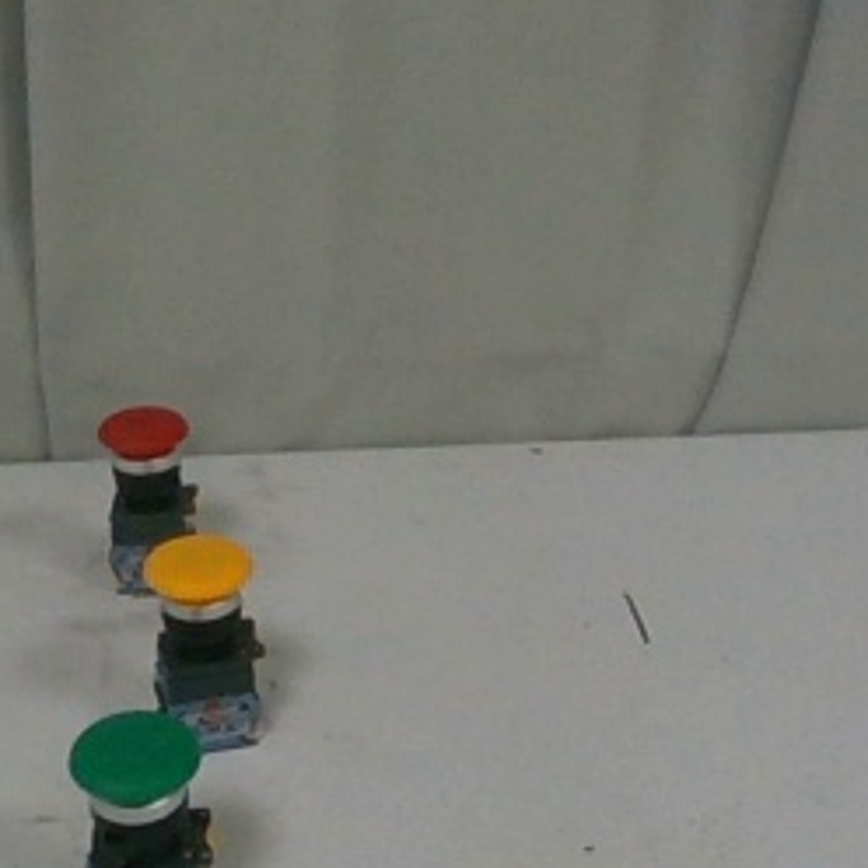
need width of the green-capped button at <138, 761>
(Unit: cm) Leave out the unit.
3.7
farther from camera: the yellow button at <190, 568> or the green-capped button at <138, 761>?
yellow button
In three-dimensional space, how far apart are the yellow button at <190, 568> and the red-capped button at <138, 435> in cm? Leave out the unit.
11.5
